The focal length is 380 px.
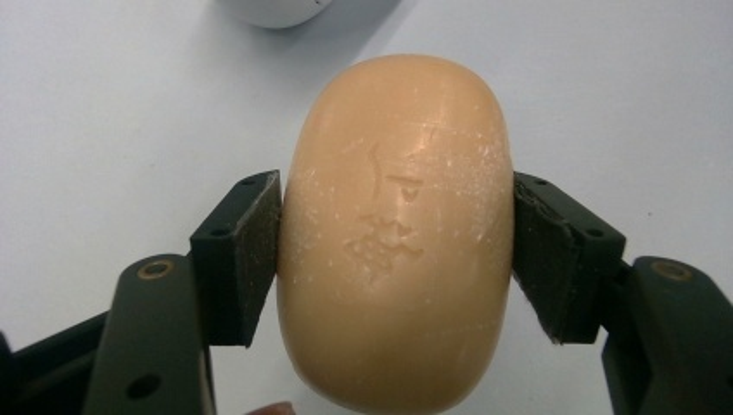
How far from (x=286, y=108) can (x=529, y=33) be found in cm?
13.6

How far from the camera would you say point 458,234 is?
0.081 meters

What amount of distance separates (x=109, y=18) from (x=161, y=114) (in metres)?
0.073

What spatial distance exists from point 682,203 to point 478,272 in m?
0.158

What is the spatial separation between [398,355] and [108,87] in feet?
0.726

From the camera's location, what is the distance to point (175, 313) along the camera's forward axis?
0.061 metres

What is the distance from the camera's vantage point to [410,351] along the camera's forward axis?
80mm

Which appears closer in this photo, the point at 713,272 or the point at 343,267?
the point at 343,267

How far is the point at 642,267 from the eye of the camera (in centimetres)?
7.1

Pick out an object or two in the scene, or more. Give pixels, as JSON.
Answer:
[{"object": "dish", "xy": [277, 9]}]

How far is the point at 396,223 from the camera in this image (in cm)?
8.0

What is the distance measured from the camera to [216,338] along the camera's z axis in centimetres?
7.8

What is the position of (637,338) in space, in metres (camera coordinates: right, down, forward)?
(0.048, 0.023, 0.065)

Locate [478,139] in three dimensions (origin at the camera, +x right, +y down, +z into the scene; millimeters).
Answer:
(26, -16, 88)

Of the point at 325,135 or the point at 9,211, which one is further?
the point at 9,211

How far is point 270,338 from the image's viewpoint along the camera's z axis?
176 mm

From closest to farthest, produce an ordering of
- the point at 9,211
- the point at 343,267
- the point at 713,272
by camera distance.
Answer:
the point at 343,267 → the point at 713,272 → the point at 9,211

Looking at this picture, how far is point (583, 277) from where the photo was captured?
73 mm
